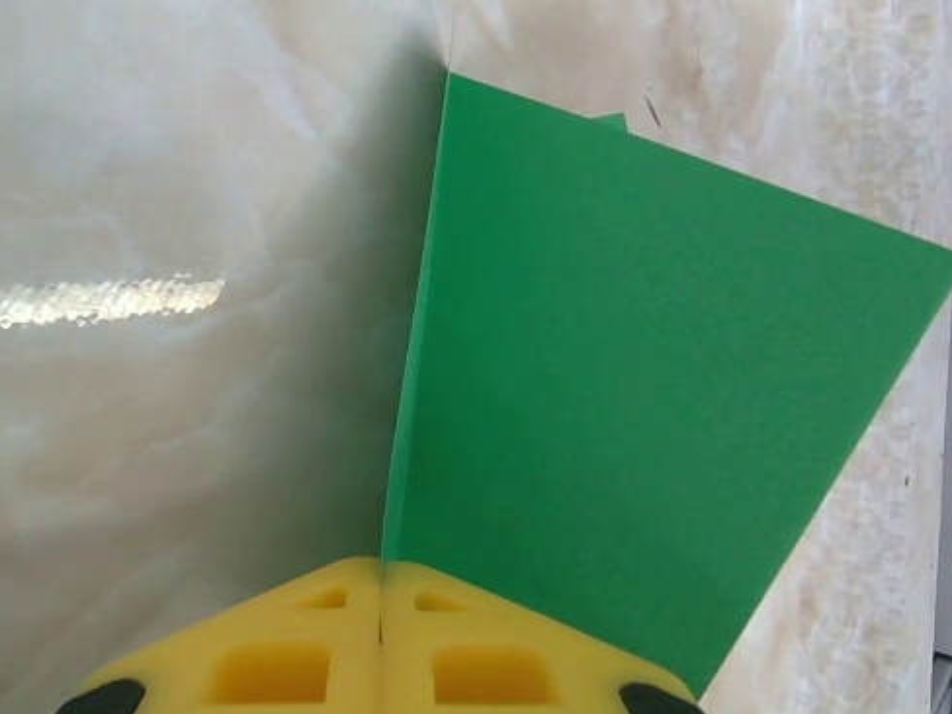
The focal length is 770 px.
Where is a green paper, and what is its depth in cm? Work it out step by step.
Pixel: (659, 343)
Endpoints: (415, 318), (835, 475)
Size in the image = √((835 − 415)² + (475 − 318)²) = 448 px
Actual size ≈ 5.5 cm
Depth = focal length × actual size ÷ size in the image = 770 × 5.5 ÷ 448 = 9.5 cm
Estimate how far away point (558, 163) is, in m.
0.103
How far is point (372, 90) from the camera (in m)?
0.119
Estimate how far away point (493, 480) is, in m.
0.105
